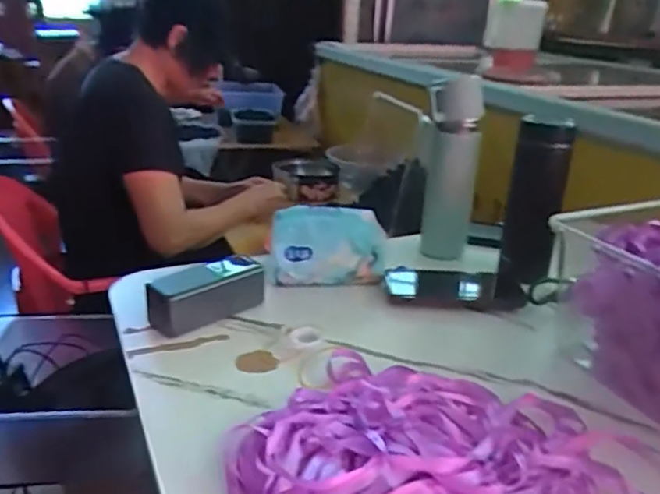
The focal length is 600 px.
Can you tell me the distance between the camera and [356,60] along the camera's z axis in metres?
2.030

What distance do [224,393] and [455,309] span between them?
309mm

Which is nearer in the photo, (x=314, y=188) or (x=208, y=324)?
(x=208, y=324)

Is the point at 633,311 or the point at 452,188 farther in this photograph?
the point at 452,188

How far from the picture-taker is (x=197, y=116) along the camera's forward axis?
2396mm

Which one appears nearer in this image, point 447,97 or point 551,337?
point 551,337

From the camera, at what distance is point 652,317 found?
0.518m

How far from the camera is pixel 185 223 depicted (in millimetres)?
1243

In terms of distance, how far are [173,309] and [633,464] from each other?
44.6 cm

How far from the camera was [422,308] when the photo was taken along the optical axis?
721mm

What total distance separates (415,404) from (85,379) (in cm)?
65.1

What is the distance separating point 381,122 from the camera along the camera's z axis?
5.105 ft

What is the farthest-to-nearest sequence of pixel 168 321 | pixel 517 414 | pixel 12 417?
pixel 12 417
pixel 168 321
pixel 517 414

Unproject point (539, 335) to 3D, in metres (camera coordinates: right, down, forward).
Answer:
(0.235, 0.099, 0.669)

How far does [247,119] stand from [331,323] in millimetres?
1626

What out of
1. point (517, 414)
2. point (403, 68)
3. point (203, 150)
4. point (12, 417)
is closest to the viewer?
point (517, 414)

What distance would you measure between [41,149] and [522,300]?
168.1 cm

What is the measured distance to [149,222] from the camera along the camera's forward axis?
4.086ft

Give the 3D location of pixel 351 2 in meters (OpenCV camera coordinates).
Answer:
(0.099, -1.124, 2.740)

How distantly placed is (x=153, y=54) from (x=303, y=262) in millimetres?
846

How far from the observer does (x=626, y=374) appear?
56.1cm

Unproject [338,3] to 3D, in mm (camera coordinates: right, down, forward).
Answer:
(37, -1088, 2659)

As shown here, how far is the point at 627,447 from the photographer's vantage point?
0.500m
